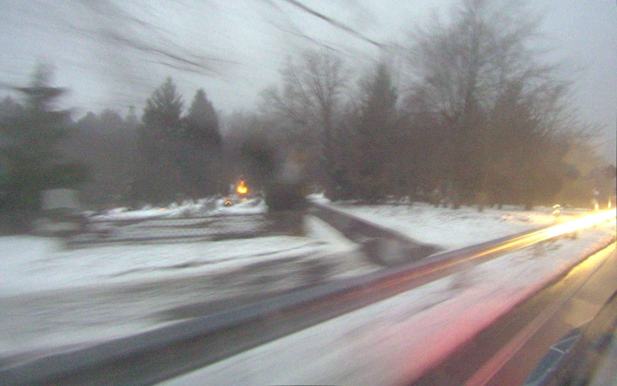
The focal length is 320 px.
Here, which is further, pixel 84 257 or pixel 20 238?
pixel 20 238

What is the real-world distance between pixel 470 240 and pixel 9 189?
20.8m

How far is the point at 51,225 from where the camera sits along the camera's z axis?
1020cm

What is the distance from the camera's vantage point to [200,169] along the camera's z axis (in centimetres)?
7352

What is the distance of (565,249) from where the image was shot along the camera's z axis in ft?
26.4

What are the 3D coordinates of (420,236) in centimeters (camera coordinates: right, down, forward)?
(487, 189, 1337)

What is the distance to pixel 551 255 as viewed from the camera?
7041mm

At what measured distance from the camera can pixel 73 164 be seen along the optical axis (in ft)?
56.2

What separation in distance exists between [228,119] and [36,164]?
15.7 meters

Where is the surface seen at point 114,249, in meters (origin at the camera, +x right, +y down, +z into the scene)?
(-6.34, 1.94, 10.65)

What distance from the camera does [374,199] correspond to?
3224 cm

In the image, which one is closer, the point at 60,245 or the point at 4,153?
the point at 60,245

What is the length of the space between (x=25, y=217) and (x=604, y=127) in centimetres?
3543

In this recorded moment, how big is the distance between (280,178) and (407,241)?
6.16 m

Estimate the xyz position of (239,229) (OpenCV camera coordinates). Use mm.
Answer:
(-2360, 1416, 11669)

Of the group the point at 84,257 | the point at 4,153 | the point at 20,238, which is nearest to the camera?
the point at 84,257

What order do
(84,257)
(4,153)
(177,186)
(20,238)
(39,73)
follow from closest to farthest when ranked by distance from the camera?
(39,73)
(84,257)
(20,238)
(4,153)
(177,186)

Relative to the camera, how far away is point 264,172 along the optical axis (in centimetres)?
7298

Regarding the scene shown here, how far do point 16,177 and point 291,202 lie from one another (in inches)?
532

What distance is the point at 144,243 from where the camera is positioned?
434 inches

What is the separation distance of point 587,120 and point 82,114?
2885 cm

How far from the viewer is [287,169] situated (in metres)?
12.7
